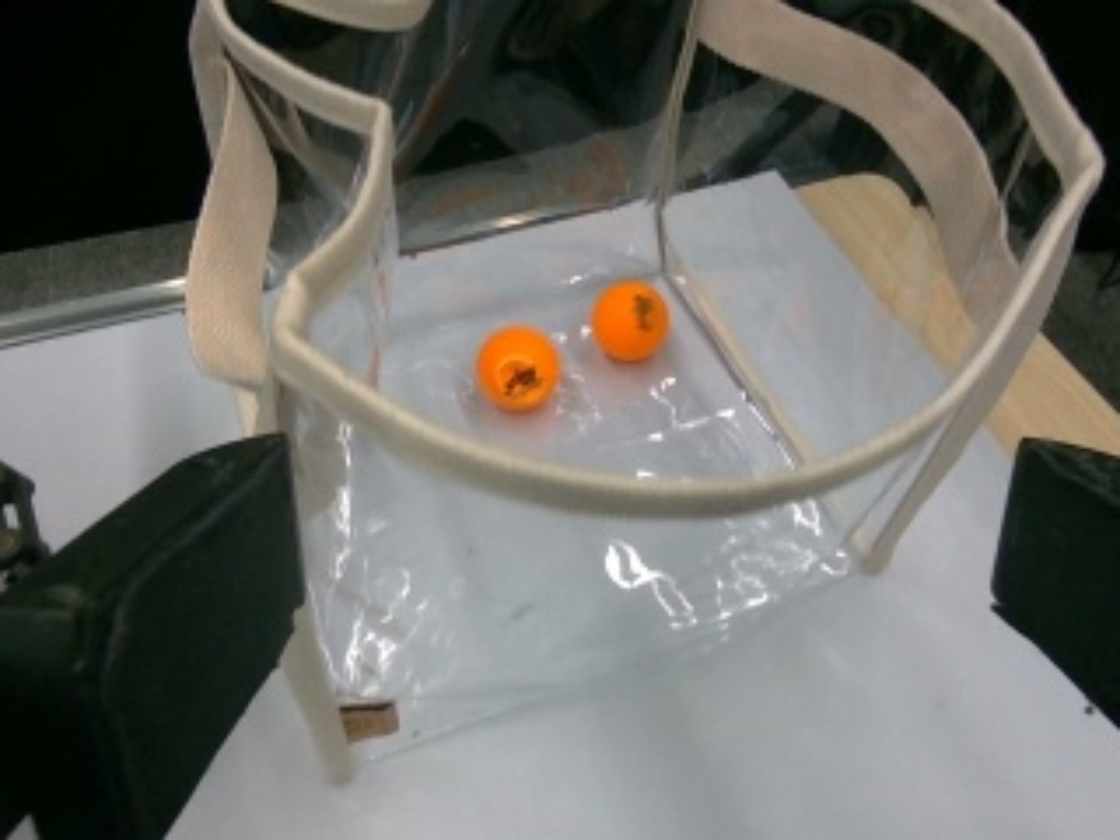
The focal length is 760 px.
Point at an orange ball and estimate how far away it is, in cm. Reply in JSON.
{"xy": [628, 323], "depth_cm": 39.5}
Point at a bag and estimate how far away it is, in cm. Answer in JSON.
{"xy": [855, 271], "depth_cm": 46.4}
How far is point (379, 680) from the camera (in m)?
0.307
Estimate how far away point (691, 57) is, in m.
0.320
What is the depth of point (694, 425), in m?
0.387
